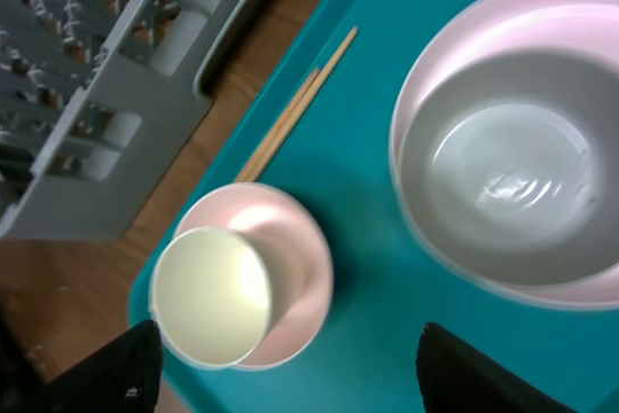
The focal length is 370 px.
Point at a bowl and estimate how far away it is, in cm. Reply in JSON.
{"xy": [526, 165], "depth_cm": 22.1}
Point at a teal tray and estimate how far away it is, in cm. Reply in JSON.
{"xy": [572, 351], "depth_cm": 21.7}
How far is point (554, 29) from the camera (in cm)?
21.2
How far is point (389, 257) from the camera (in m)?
0.256
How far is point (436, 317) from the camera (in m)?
0.244
